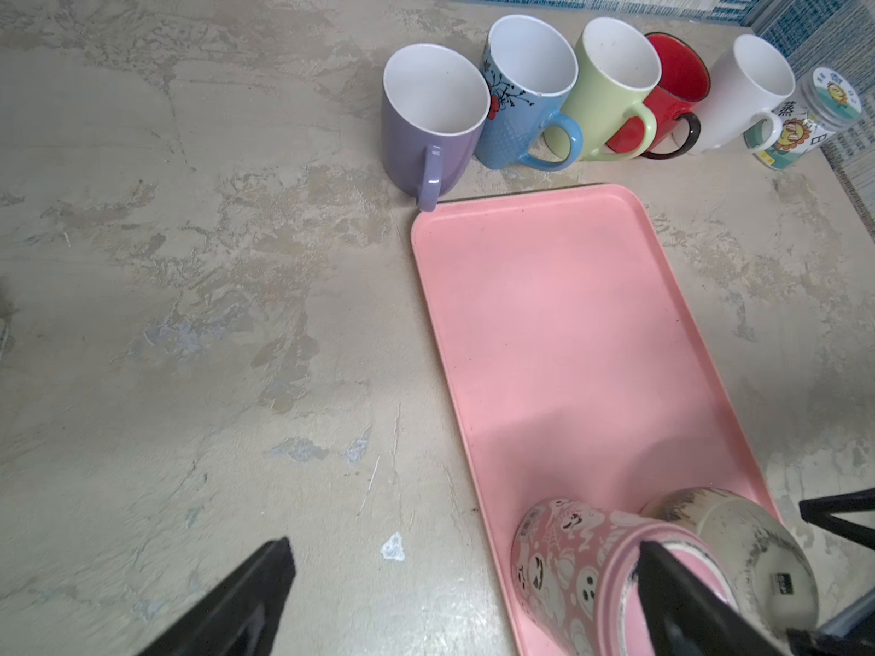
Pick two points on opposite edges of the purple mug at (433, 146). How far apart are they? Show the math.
Actual size ≈ 12.9 cm
Edge pixels: (431, 209), (438, 45)
Apparent size = √((438 - 431)² + (209 - 45)²) = 164 px
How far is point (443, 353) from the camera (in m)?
0.304
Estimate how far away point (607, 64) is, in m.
0.375
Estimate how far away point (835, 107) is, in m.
0.441
